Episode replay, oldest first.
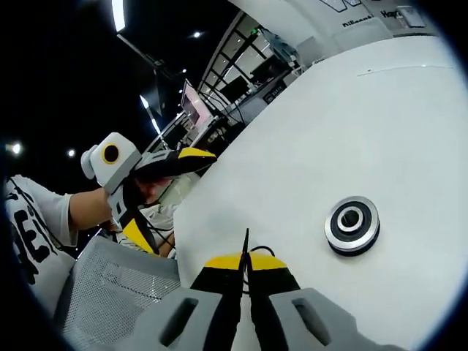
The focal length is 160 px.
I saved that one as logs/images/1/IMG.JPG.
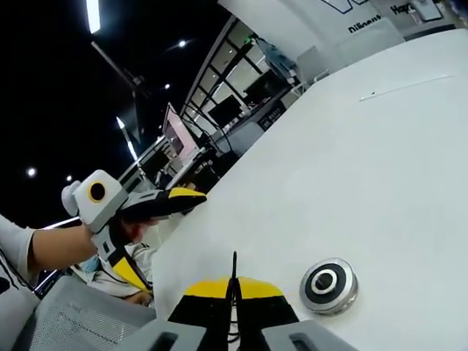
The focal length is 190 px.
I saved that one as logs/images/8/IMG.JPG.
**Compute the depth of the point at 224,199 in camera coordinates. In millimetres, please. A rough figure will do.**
Approx. 461mm

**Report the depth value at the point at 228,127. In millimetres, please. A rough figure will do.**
Approx. 2550mm

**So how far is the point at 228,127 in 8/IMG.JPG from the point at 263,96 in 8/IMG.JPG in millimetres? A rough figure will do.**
Approx. 664mm

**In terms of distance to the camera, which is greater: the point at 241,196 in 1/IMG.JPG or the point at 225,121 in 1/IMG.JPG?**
The point at 225,121 in 1/IMG.JPG

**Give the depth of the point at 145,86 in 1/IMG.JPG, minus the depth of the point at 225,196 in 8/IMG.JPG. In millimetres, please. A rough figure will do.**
103mm

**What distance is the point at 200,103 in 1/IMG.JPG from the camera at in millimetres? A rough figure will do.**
Approx. 638mm

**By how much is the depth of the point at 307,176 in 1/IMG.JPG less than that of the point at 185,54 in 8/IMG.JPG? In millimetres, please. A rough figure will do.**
2946mm

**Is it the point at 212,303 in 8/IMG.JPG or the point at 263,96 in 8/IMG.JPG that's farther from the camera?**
The point at 263,96 in 8/IMG.JPG

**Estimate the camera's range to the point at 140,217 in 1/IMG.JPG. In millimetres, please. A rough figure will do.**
Approx. 140mm

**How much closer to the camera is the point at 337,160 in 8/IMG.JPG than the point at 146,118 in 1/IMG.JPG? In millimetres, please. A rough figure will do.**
3146mm

